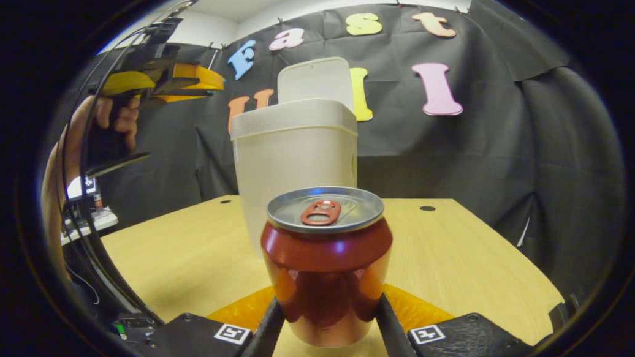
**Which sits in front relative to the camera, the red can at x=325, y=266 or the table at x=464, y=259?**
The red can.

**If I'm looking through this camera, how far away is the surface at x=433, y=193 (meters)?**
0.679 m.

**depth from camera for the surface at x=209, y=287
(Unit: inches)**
9.1 in.

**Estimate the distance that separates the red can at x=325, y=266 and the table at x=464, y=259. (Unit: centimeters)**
33.1 cm.

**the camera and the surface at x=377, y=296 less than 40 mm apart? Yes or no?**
No.

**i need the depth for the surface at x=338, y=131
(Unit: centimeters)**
28.3 cm.

